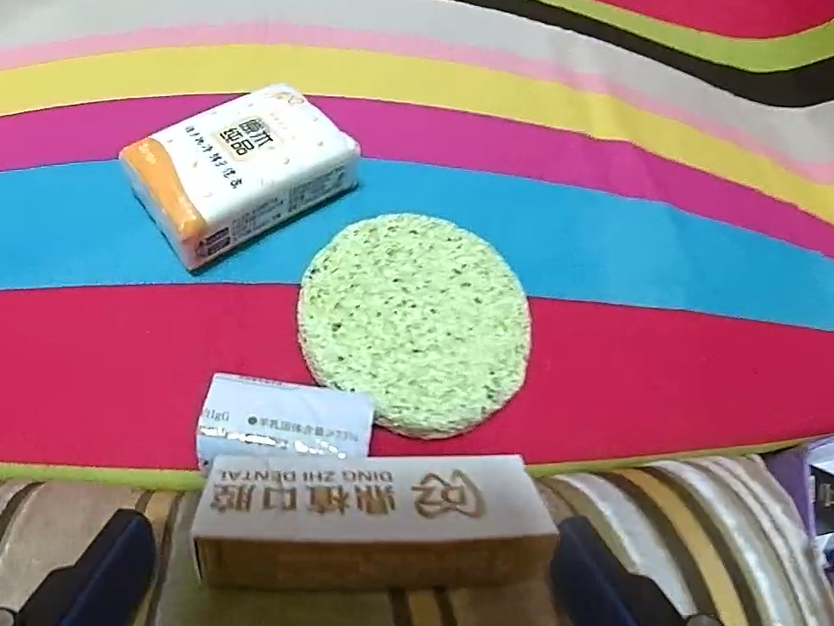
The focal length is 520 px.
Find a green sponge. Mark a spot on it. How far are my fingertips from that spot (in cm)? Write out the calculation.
Where the fingertips would meet: at (350, 509), depth ≈ 13.1 cm
Green sponge: at (415, 325), depth ≈ 16.3 cm
Ahead = object depth - fingertip depth = 16.3 - 13.1 = 3.2 cm
Right of the fingertips ≈ 2.0 cm
Down from the fingertips ≈ -5.0 cm
Total distance = √(ahead² + right² + down²) = √(3.2² + 2.0² + (-5.0)²) = 6.3 cm
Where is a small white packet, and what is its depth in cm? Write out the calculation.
Location: (285, 423)
Edges: (198, 422), (372, 422)
Size in the image = 372 - 198 = 174 px
Actual size ≈ 4.5 cm
Depth = focal length · actual size / size in the image = 520 · 4.5 / 174 = 13.4 cm
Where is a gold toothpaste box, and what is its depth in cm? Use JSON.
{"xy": [372, 533], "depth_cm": 10.2}
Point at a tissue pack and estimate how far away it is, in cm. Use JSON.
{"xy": [241, 172], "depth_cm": 16.1}
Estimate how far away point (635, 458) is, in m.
0.173
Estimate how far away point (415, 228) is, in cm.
17.7
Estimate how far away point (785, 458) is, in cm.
18.9
